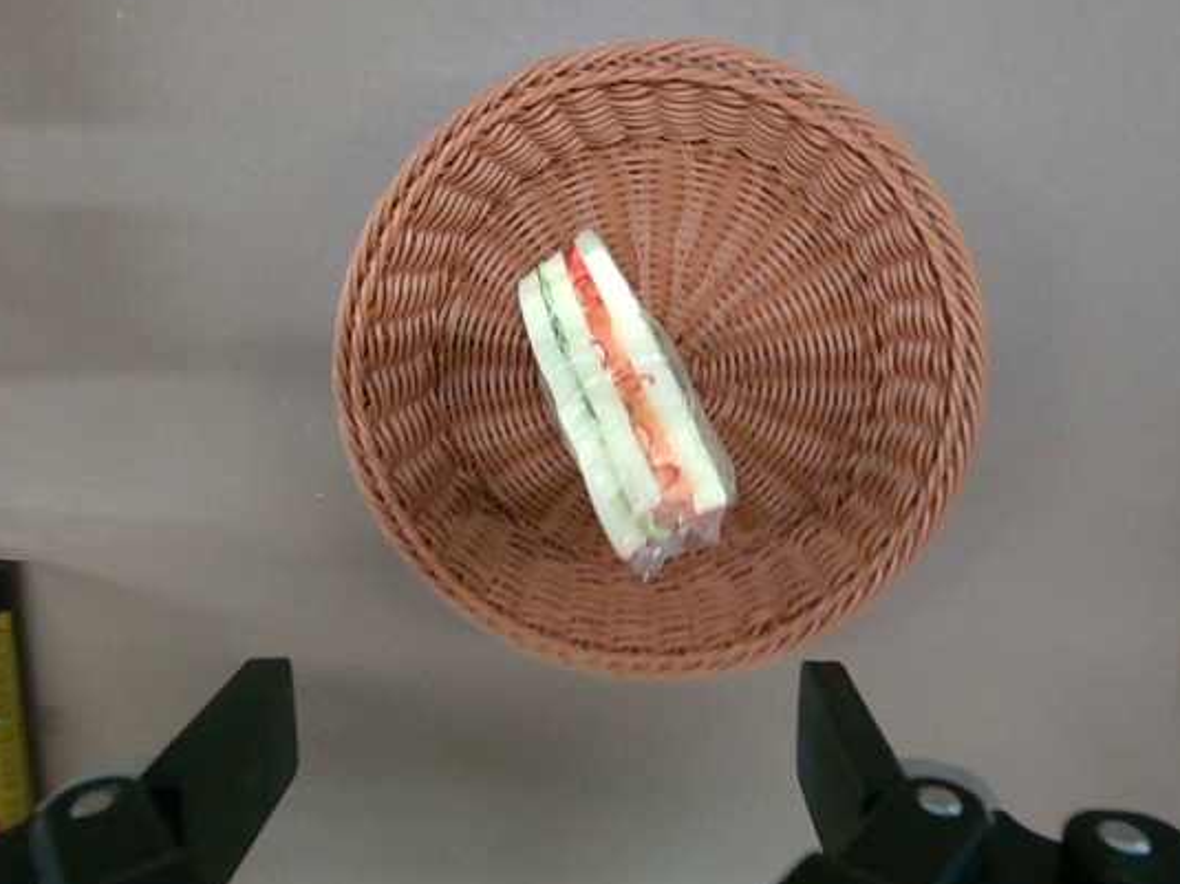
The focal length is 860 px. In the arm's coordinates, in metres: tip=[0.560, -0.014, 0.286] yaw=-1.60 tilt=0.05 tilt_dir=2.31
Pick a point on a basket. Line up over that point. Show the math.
Basket: at (770, 221)
Going straight down, the gripper lands at: (599, 441)
Gap right in the picture ≈ 0.078 m
Gap up in the picture ≈ 0.085 m
Picture right, in the arm's axes = (cos(yaw), sin(yaw)) = (cos(-1.60), sin(-1.60)) = (-0.029, -1.000)
Picture up, in the arm's axes = (-sin(yaw), cos(yaw)) = (1.000, -0.029)
Move = gap right · picture right + gap up · picture up = 0.078 · (-0.029, -1.000) + 0.085 · (1.000, -0.029) = (0.083, -0.080) m
Target = tip + move = (0.560, -0.014) + (0.083, -0.080) = (0.643, -0.094) m
Length of the move = √(0.083² + (-0.080)²) = 0.115 m
Lined up before moving (within 0.02 m)? 0.115 ≥ 0.02, so no
